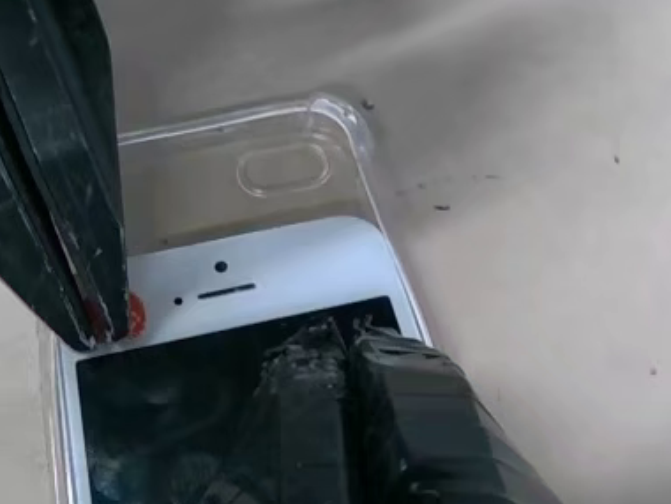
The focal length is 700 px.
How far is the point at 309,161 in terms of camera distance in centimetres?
12.5

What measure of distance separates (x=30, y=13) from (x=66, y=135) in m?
0.015

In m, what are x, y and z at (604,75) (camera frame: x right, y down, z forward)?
(0.051, -0.033, 0.139)

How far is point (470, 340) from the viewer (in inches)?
4.44

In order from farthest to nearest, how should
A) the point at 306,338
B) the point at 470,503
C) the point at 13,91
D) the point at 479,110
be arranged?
the point at 479,110 > the point at 306,338 > the point at 13,91 > the point at 470,503

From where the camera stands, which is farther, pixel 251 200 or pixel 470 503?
pixel 251 200

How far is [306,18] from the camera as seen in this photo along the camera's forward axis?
0.137 meters

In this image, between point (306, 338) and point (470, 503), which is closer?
point (470, 503)

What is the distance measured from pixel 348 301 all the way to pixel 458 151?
0.119 feet

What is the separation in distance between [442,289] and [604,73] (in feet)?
0.187

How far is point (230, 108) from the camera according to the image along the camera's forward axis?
126 millimetres

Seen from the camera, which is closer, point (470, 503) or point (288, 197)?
point (470, 503)

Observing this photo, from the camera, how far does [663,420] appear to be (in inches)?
4.29

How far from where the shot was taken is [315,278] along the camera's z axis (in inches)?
4.43

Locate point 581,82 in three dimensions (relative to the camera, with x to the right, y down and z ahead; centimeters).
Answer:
(4.6, -3.2, 13.8)

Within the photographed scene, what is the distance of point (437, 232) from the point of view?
12.0 centimetres

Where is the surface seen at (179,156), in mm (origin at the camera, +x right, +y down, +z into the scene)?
(-27, -17, 121)

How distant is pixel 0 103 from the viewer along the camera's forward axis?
0.087 meters

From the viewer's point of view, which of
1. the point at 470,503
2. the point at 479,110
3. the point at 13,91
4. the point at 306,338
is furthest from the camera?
the point at 479,110

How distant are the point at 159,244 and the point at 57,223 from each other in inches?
1.00

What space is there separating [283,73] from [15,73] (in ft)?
0.184

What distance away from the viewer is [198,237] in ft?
0.380

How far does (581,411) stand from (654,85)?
0.221 ft
